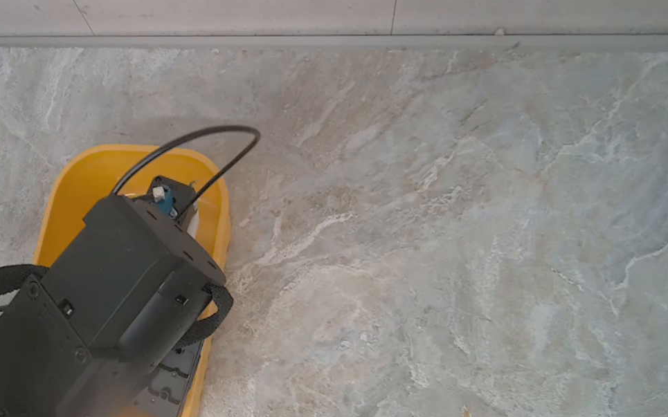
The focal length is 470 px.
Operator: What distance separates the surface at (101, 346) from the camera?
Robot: The distance between the lens and the surface at (101, 346) is 164 mm.
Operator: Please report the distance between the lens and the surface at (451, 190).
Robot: Along the camera's viewing axis, the surface at (451, 190) is 447 mm out.
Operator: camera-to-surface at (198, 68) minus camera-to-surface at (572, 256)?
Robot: In this image, the surface at (198, 68) is behind the surface at (572, 256) by roughly 86 mm.
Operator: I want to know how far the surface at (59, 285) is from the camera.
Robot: Seen from the camera, the surface at (59, 285) lies at a depth of 172 mm.
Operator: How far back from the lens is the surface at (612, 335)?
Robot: The distance between the lens and the surface at (612, 335) is 399 mm.
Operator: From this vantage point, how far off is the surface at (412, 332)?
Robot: From where the picture was taken, the surface at (412, 332) is about 402 mm away.
